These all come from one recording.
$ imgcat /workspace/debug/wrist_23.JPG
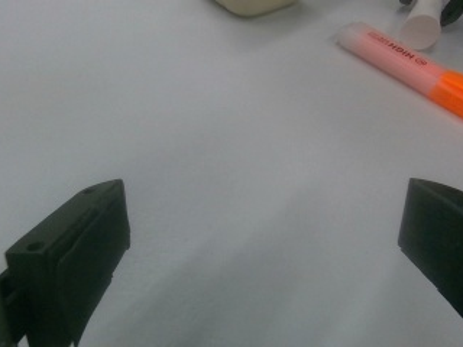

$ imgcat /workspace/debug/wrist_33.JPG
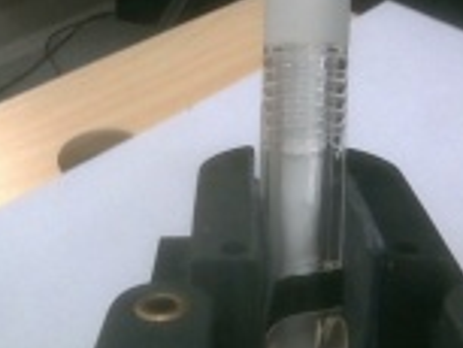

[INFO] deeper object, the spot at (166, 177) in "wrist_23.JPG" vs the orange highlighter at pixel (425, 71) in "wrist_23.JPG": orange highlighter at pixel (425, 71) in "wrist_23.JPG"
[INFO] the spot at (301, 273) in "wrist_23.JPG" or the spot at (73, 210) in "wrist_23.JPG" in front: spot at (73, 210) in "wrist_23.JPG"
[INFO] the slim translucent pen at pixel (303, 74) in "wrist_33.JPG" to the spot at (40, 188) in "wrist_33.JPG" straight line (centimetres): 24
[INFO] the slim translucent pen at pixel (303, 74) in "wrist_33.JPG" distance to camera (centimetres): 10
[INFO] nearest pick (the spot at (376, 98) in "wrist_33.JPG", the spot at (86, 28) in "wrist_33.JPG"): spot at (376, 98) in "wrist_33.JPG"
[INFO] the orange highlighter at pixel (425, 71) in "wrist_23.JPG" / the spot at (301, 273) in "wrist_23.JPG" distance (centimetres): 16
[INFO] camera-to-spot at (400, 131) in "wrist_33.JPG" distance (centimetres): 37
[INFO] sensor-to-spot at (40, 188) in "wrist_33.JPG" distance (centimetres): 32
